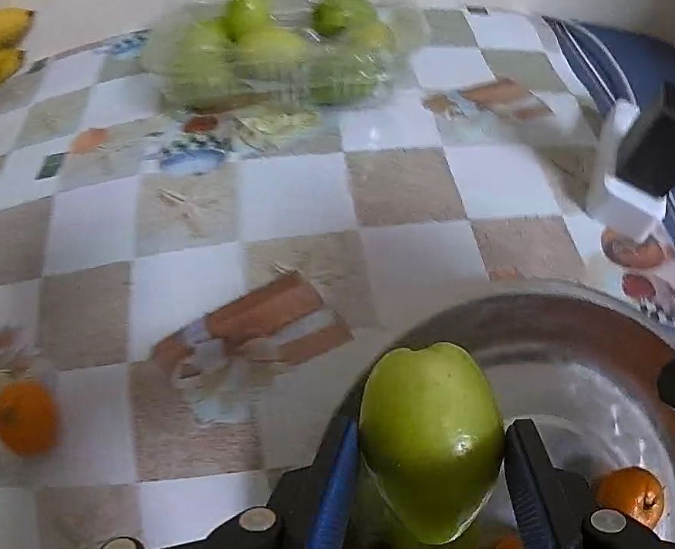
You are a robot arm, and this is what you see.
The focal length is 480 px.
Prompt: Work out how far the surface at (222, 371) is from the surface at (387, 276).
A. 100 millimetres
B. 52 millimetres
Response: A.

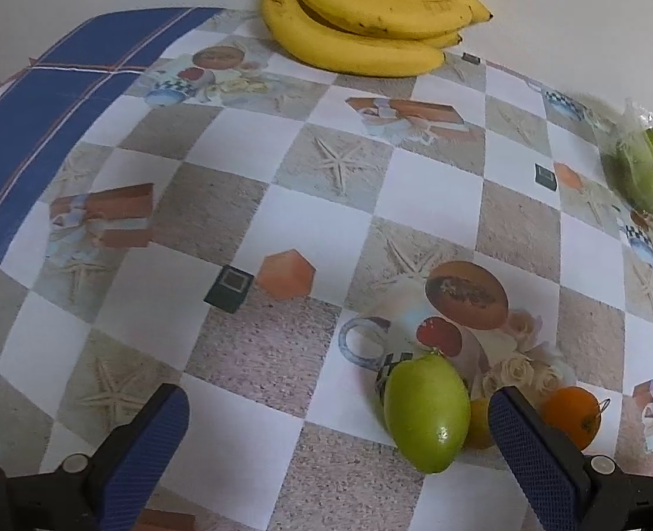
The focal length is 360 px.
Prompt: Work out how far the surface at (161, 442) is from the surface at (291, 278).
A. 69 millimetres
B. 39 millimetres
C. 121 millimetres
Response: C.

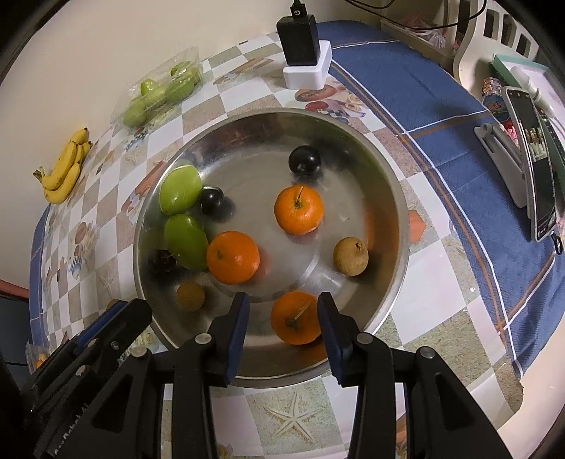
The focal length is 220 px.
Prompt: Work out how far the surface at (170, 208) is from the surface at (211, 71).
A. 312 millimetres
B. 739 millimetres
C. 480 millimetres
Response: A.

